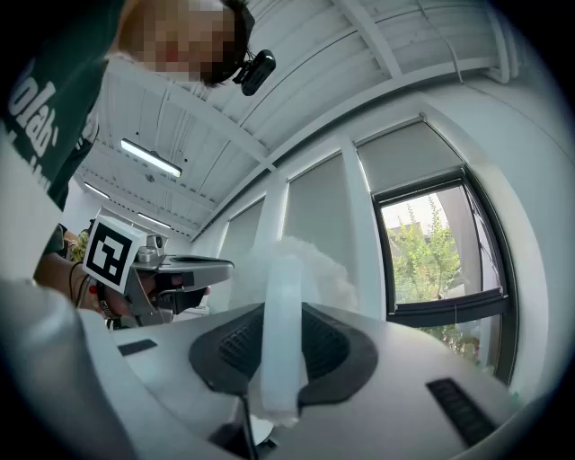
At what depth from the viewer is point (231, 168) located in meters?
1.898

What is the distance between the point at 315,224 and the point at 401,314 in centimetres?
85.7

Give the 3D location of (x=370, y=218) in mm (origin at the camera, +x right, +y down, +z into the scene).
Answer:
(415, -79, 623)

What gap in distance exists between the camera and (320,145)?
3.936ft

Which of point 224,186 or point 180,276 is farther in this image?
point 224,186

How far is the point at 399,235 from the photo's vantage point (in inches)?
29.44

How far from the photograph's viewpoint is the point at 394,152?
821 millimetres

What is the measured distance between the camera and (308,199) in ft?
4.234

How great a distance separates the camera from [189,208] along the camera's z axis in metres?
2.972

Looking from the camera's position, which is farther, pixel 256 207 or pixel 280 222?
pixel 256 207

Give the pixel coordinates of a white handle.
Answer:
(279, 337)

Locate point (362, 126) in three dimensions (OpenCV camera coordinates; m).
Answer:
(0.676, -0.987, 0.955)

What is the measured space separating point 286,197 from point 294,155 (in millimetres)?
504

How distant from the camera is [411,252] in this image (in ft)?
2.191

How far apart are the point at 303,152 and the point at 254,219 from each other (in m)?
1.115

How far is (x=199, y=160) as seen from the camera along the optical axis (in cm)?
173.3

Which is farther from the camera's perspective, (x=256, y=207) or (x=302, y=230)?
(x=256, y=207)

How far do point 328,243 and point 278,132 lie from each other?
1.385 metres
